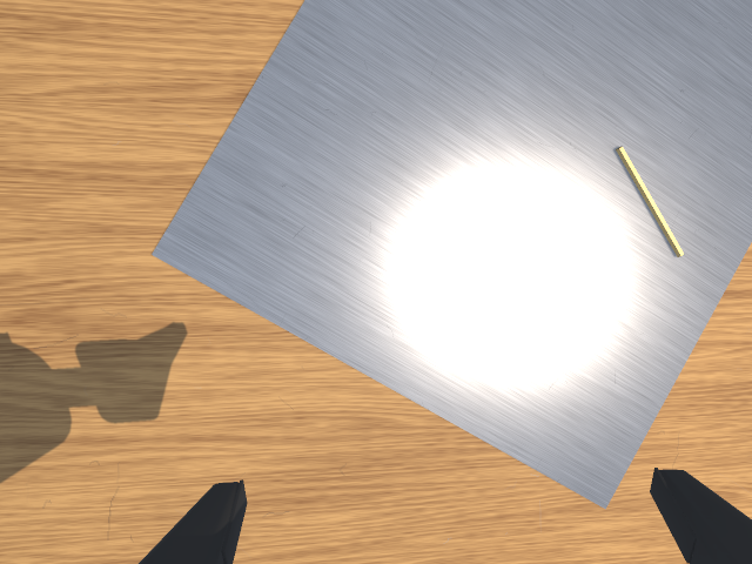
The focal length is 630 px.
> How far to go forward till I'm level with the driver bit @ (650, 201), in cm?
25.4 centimeters
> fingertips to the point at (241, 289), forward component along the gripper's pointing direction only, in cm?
20.1 centimeters
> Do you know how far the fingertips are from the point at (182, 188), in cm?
24.5 centimeters
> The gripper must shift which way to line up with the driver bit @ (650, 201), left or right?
right
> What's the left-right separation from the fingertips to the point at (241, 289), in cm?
left 8.3 centimeters
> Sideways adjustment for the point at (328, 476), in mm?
left 39 millimeters
